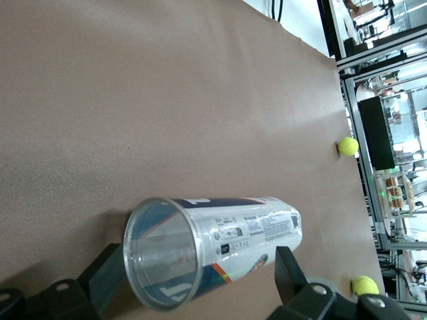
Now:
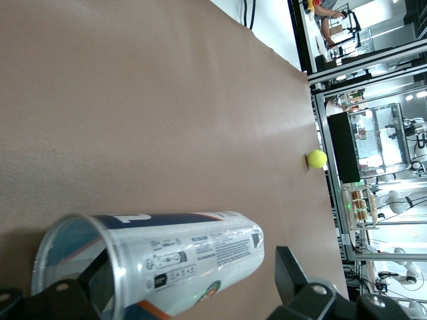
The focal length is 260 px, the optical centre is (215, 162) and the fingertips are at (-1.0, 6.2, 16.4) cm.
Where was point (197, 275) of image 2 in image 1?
[250, 248]
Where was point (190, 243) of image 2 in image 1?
[243, 221]
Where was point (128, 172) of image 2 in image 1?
[183, 164]
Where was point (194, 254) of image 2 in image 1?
[247, 230]
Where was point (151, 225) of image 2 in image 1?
[213, 206]
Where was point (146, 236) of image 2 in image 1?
[211, 214]
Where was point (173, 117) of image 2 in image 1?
[215, 114]
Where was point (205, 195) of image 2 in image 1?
[246, 182]
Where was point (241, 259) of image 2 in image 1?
[283, 237]
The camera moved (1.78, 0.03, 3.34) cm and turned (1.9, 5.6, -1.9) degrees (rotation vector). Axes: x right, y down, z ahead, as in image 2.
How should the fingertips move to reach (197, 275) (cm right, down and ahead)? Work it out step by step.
Match in image 1: (250, 248)
Lens distortion: small
With the camera's turn undone = (250, 248) rotated by (-1.9, -5.6, 1.9) degrees = (222, 258)
Shift in x = 222 − 197 = 25 px
Pixels from centre = 222 − 215 = 7 px
Depth = (focal length × move right − pixels from centre × move ahead) ÷ shift = (260 × 1.78 − 7 × 3.34) ÷ 25 = (462.8 − 23.38) ÷ 25 = 439.42 ÷ 25 = 17.6 cm
Right of the camera = (x − centre x) × depth ÷ focal length = (197 − 215) × 17.6 ÷ 260 = -1.2 cm
Down from the camera = (y − centre y) × depth ÷ focal length = (275 − 162) × 17.6 ÷ 260 = 7.6 cm
Offset = (right, down, depth) − fingertips = (-1.2, 7.6, 17.6) − (-1.0, 6.2, 16.4) = (-0.2, 1.4, 1.2) cm
If I closed now, would that point be between the fingertips? maybe
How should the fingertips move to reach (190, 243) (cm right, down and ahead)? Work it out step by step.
Match in image 1: (243, 221)
Lens distortion: small
With the camera's turn undone = (243, 221) rotated by (-1.9, -5.6, 1.9) degrees = (215, 230)
Shift in x = 215 − 190 = 25 px
Pixels from centre = 215 − 215 = 0 px
Depth = (focal length × move right − pixels from centre × move ahead) ÷ shift = (260 × 1.78 − 0 × 3.34) ÷ 25 = (462.8 − 0) ÷ 25 = 462.8 ÷ 25 = 18.5 cm
Right of the camera = (x − centre x) × depth ÷ focal length = (190 − 215) × 18.5 ÷ 260 = -1.8 cm
Down from the camera = (y − centre y) × depth ÷ focal length = (243 − 162) × 18.5 ÷ 260 = 5.8 cm
Offset = (right, down, depth) − fingertips = (-1.8, 5.8, 18.5) − (-1.0, 6.2, 16.4) = (-0.8, -0.4, 2.1) cm
If I closed now, would that point be between the fingertips? no
